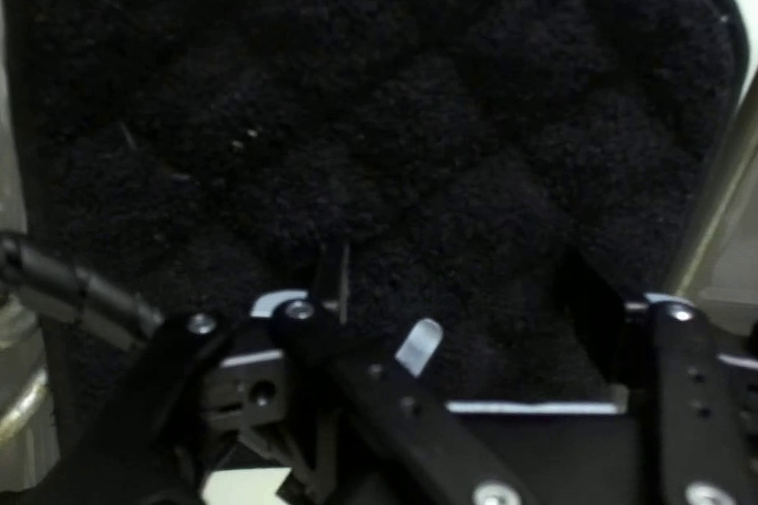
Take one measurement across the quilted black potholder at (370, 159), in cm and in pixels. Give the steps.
True size ≈ 17.2 cm
Edges: (19, 159), (712, 159)
Apparent size = 712 - 19 = 693 px
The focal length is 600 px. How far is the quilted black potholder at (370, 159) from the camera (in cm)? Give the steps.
Distance from the camera = focal length × true size / apparent size = 600 × 17.2 / 693 = 14.9 cm
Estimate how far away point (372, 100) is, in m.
0.14
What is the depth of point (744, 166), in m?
0.18
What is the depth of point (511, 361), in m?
0.17
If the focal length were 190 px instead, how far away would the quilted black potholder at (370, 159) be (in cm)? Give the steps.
Distance from the camera = focal length × true size / apparent size = 190 × 17.2 / 693 = 4.7 cm
